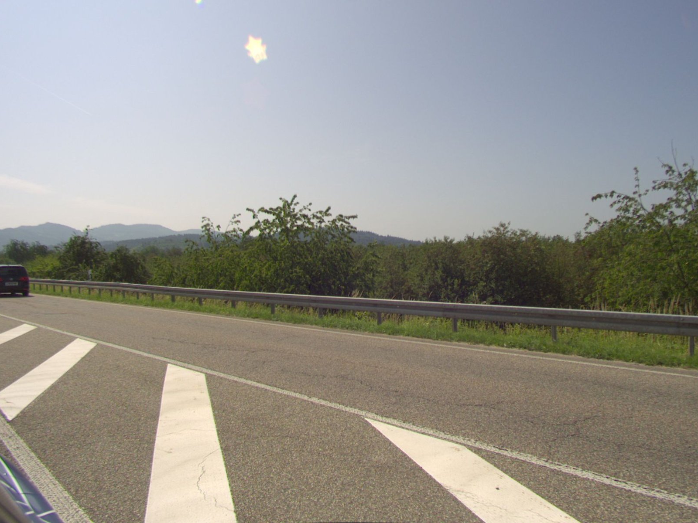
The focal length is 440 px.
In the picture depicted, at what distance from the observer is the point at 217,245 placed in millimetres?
28578

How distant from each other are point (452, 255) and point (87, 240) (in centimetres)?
4145

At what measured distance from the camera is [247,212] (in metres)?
25.1

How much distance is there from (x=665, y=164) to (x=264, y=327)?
39.1 feet

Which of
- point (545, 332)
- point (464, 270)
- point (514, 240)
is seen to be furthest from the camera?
point (464, 270)

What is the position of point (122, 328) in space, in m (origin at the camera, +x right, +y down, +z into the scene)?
(-5.63, 1.62, 10.93)

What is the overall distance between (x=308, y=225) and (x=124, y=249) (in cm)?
2532

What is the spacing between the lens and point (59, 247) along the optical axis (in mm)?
48317

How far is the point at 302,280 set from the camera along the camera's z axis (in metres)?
20.3

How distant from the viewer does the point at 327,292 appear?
21.8 meters

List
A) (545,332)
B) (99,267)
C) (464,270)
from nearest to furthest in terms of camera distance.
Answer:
1. (545,332)
2. (464,270)
3. (99,267)

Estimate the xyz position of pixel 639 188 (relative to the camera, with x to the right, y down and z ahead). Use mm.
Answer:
(9140, -2219, 13533)

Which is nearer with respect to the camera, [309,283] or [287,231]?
[309,283]

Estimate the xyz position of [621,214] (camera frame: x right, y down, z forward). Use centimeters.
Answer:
(709, -120, 1123)

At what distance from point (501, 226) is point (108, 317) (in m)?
22.5

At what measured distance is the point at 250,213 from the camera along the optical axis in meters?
25.0

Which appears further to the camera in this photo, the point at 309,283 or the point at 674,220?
the point at 309,283

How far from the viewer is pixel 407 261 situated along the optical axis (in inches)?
1485

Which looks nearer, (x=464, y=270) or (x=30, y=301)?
(x=30, y=301)

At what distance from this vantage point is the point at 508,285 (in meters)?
25.7

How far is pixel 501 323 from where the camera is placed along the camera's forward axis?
827 centimetres

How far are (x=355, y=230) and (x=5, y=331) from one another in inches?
612

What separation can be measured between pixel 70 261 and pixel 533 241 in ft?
152
